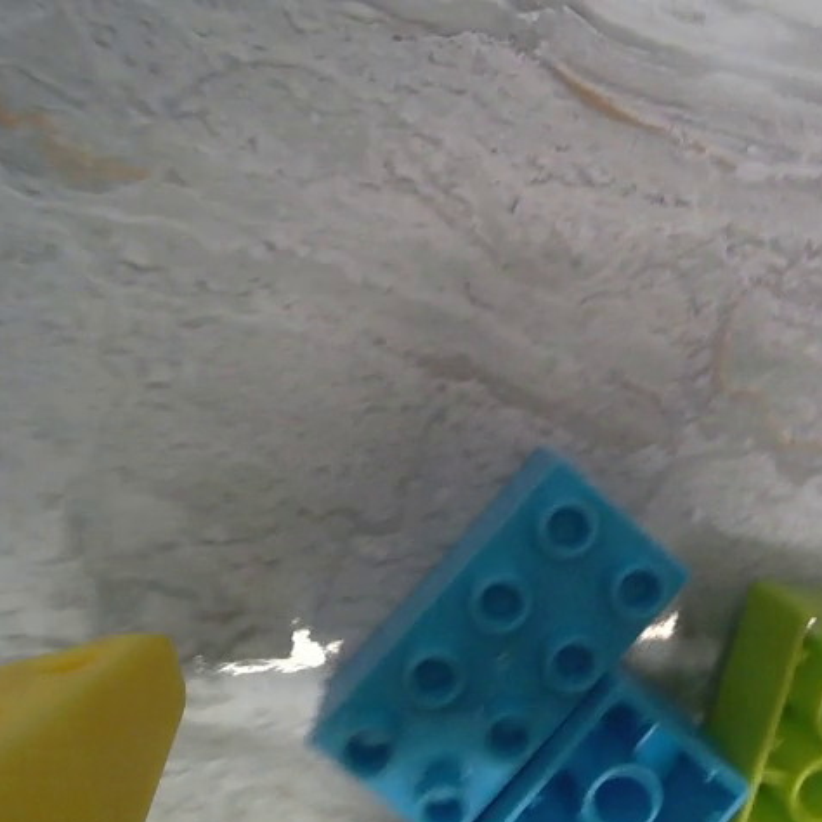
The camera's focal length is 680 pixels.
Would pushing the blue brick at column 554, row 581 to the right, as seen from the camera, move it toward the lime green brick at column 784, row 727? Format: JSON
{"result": "yes"}
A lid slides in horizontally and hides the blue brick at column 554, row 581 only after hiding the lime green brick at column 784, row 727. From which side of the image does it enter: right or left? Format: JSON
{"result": "right"}
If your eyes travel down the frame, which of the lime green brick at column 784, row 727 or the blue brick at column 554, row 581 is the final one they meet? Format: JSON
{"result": "the lime green brick"}
